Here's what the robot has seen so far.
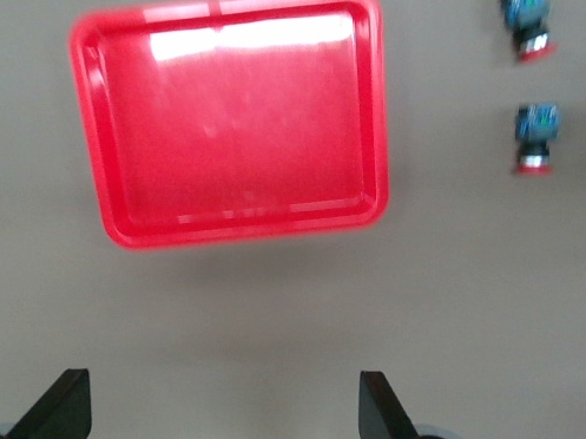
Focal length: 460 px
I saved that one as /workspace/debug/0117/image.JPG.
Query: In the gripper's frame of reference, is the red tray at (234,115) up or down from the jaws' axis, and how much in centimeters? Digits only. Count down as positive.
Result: -13.7
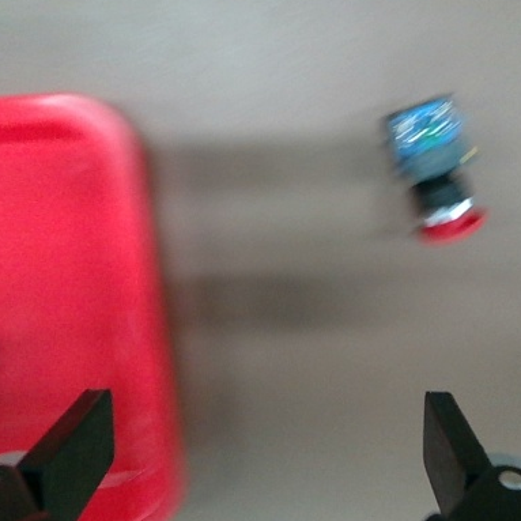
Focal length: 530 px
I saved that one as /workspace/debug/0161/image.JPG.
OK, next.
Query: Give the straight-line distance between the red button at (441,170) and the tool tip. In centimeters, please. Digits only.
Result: 17.4
